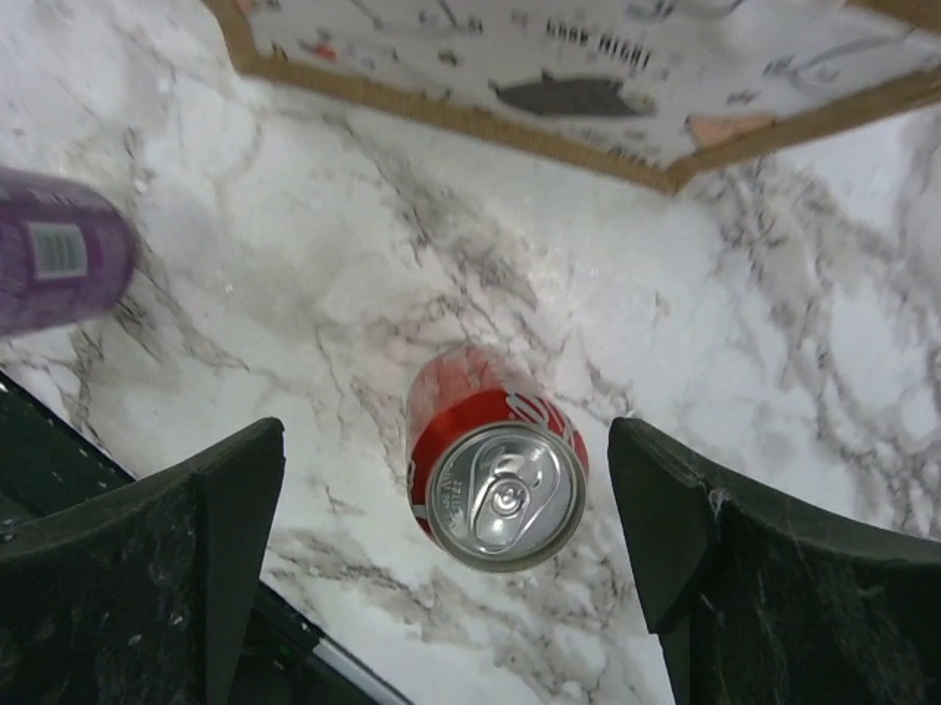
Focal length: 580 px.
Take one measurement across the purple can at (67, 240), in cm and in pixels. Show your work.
True span ≈ 5.9 cm
Opposite edges: (67, 181), (67, 322)
Apparent span = 322 - 181 = 141 px
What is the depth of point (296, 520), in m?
0.305
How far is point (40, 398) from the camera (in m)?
0.277
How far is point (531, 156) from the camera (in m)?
0.282
